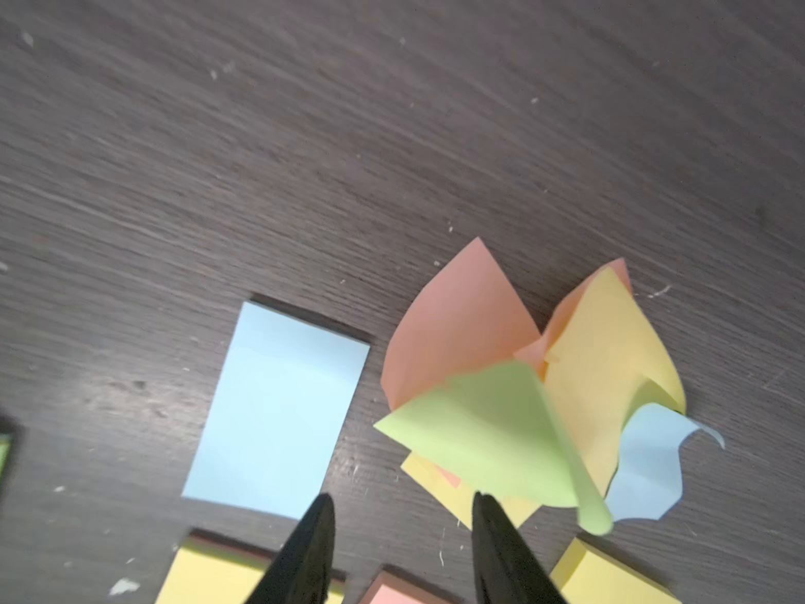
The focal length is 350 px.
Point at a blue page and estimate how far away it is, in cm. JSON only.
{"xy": [292, 366], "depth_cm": 13.9}
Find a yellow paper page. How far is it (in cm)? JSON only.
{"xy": [605, 590], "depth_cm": 18.1}
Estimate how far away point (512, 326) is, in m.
0.148
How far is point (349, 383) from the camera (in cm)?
14.4
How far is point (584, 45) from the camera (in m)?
0.139
